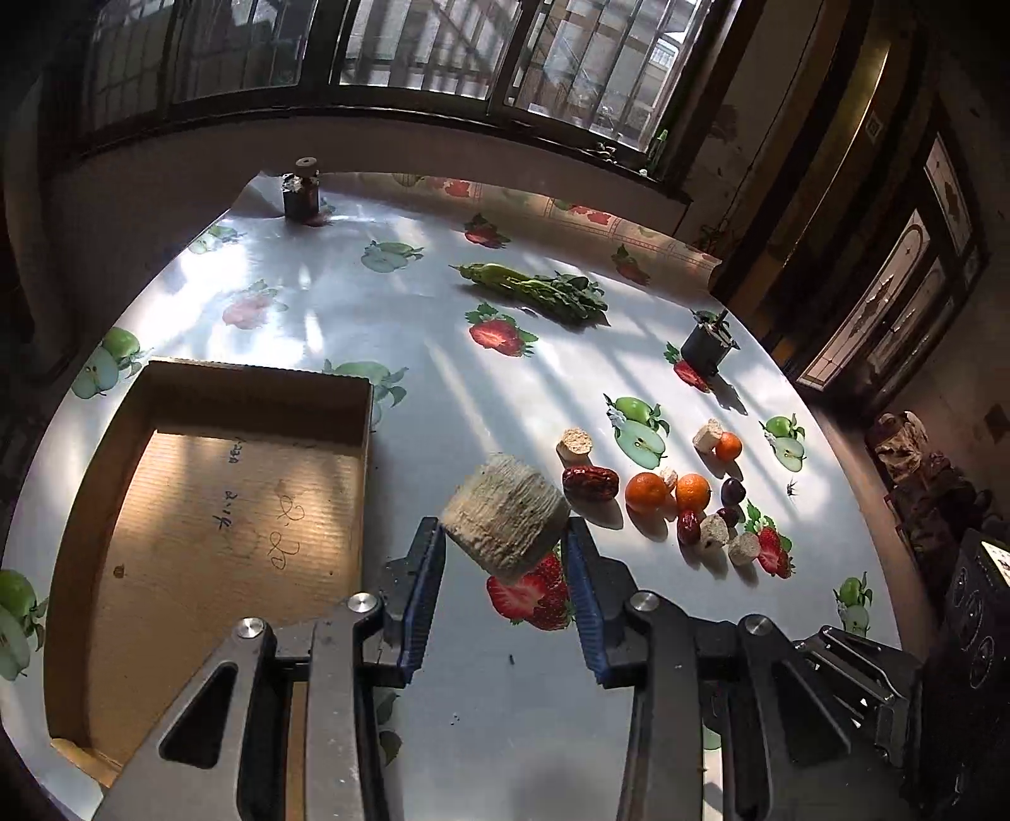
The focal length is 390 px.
- Suppose a robot drags the brown cardboard box at [219, 506] a little to the left. Relative to the image, is that away from the centre or toward the centre?
A: toward the centre
B: away from the centre
- B
- Does the brown cardboard box at [219, 506] come before or after the image centre in a left-to-right scan?
A: before
B: after
- A
